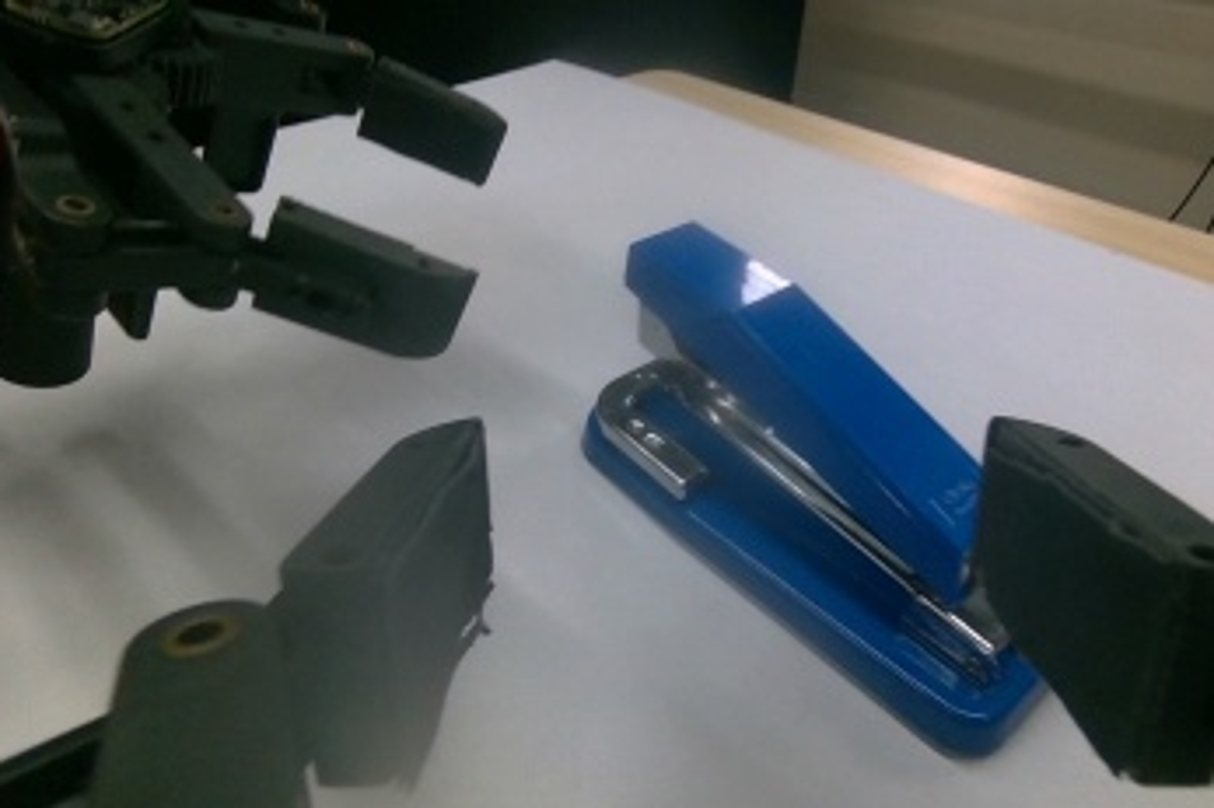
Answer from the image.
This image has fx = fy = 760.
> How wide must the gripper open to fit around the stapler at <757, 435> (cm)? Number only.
5.9
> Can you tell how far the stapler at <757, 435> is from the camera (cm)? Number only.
18.9
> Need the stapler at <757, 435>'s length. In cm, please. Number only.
11.7
